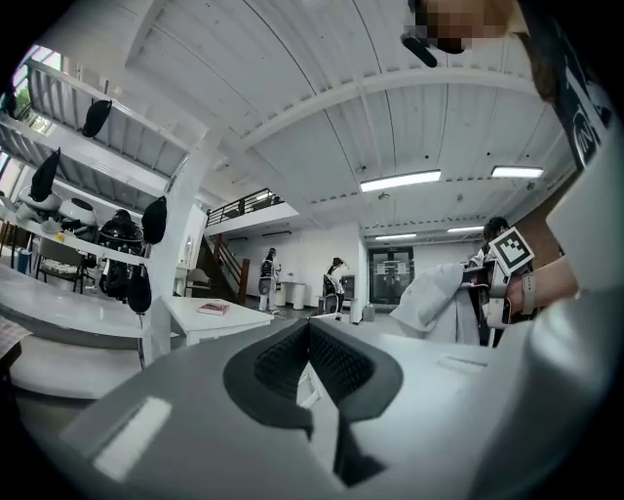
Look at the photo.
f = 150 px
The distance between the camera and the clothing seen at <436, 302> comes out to 0.20m.
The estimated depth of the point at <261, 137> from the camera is 1.59m.
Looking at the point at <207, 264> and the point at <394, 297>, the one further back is the point at <394, 297>.
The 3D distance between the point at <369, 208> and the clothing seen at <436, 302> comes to 3.69m.
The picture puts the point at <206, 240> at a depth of 5.37m.
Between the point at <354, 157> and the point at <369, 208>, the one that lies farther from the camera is the point at <369, 208>.
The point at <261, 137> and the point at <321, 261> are 3.45m apart.
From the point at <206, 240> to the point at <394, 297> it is 7.98m.
